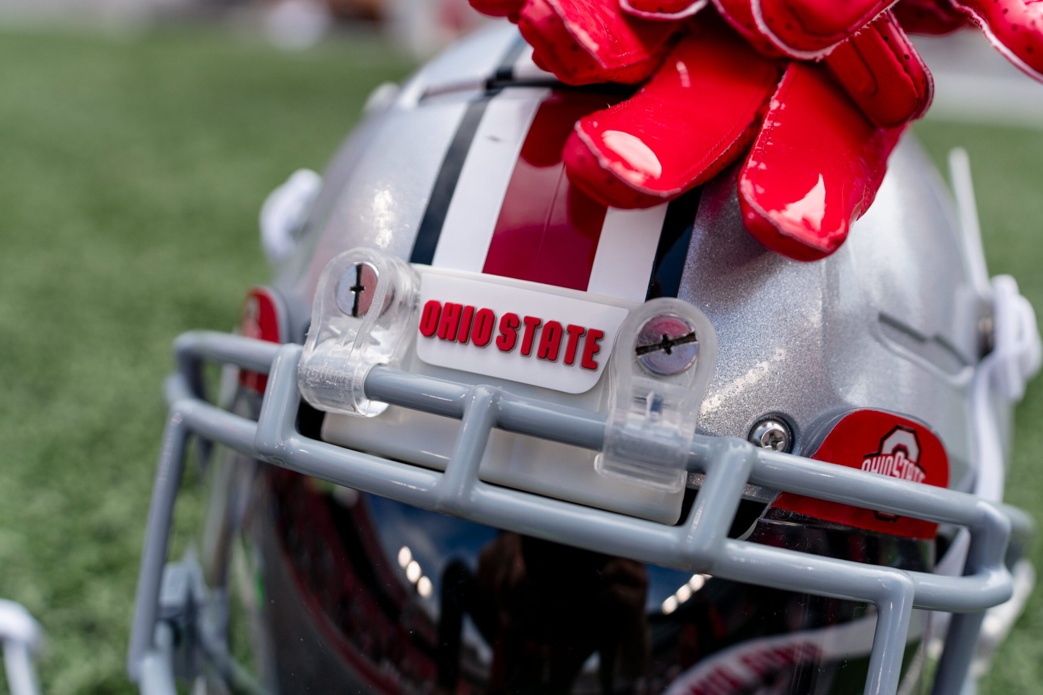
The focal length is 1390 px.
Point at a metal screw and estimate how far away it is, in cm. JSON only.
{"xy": [667, 345], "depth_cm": 38.3}
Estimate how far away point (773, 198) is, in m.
0.379
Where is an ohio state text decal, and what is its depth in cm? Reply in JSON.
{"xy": [515, 332], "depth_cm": 40.1}
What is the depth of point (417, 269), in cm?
41.9
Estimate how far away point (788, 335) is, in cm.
40.9
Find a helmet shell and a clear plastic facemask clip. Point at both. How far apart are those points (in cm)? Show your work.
Helmet shell: pixel (738, 281), depth ≈ 40.6 cm
Clear plastic facemask clip: pixel (657, 392), depth ≈ 37.9 cm
Difference across the image ≈ 4.1 cm
Depth difference = 40.6 − 37.9 = 2.7 cm
Straight-line distance = √(difference across the image² + depth difference²) = √(4.1² + 2.7²) = 4.9 cm
